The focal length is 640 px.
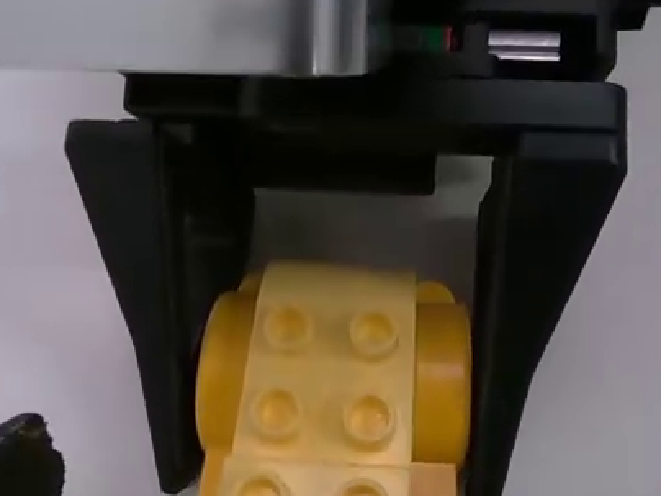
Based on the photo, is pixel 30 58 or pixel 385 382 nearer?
pixel 30 58

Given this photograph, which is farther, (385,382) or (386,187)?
(386,187)

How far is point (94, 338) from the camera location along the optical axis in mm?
171

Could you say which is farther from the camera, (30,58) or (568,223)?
(568,223)

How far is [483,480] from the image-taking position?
0.416 ft

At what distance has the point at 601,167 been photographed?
0.337 feet

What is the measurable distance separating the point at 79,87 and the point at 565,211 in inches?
6.91

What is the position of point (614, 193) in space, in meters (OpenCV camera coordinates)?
(0.048, -0.009, 0.104)

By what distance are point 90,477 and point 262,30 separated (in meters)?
0.13

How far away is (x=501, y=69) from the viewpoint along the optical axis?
112mm

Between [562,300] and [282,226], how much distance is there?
0.303 feet

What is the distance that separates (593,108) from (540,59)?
0.02m

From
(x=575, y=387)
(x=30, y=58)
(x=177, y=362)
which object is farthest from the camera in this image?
(x=575, y=387)

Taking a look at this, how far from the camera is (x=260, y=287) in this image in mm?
130

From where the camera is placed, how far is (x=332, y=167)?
0.16 m

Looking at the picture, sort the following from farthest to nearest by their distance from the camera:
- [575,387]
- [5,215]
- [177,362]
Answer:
1. [5,215]
2. [575,387]
3. [177,362]

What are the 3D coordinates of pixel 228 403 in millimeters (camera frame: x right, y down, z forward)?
(-19, 28, 119)

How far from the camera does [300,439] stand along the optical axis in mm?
113

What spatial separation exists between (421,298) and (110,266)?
2.42 inches

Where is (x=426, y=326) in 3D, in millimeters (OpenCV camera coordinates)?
(19, 15, 125)

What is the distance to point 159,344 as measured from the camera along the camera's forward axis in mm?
128

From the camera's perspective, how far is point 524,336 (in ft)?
0.38

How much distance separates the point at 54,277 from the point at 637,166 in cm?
17.3
